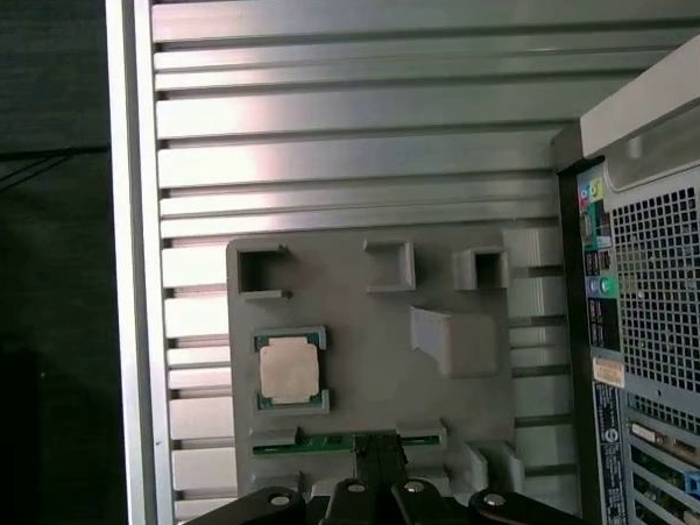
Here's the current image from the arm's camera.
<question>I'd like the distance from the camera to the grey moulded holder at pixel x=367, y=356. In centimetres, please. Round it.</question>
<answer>36 cm, roughly.</answer>
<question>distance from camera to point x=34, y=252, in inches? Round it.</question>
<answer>Somewhere near 47 in.</answer>
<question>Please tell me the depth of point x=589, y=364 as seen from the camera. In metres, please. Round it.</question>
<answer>0.35 m, roughly.</answer>
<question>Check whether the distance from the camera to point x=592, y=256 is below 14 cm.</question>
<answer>no</answer>
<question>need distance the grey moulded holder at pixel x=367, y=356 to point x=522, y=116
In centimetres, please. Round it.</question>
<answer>Roughly 23 cm in a straight line.</answer>
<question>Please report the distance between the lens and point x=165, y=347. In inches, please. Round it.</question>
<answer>Its depth is about 14 in.</answer>
